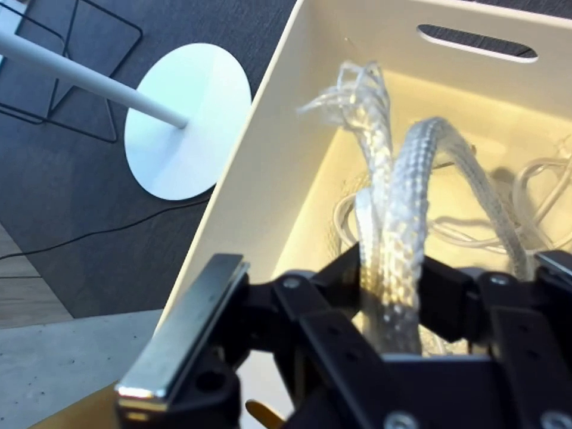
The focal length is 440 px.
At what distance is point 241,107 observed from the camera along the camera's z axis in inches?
59.03

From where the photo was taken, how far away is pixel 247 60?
1518mm

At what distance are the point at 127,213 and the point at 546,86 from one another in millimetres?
1601

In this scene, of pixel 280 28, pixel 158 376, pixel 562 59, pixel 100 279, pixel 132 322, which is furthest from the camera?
pixel 100 279

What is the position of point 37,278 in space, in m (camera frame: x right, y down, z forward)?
(-1.045, 0.270, 1.877)

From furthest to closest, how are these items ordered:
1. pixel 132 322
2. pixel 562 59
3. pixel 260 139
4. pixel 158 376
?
pixel 132 322 → pixel 260 139 → pixel 562 59 → pixel 158 376

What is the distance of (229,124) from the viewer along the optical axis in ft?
4.978

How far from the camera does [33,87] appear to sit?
2.155 m

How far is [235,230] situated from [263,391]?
176mm

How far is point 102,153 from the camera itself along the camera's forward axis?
184.9 centimetres

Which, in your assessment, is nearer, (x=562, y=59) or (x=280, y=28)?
(x=562, y=59)

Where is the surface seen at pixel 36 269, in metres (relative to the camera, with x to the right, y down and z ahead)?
(-1.094, 0.239, 1.951)

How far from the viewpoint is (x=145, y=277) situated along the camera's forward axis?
64.88 inches

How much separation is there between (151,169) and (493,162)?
144.0 centimetres

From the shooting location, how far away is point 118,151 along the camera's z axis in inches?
70.93

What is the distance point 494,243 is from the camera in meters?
0.421

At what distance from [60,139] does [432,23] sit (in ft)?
6.526

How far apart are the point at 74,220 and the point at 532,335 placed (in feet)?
6.642

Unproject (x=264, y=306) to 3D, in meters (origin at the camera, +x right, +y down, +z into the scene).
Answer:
(-0.006, 0.026, 0.125)

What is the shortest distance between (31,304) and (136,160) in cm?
68.1

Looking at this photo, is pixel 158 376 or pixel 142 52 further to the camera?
pixel 142 52

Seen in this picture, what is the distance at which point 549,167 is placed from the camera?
408mm

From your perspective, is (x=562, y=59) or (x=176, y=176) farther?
(x=176, y=176)
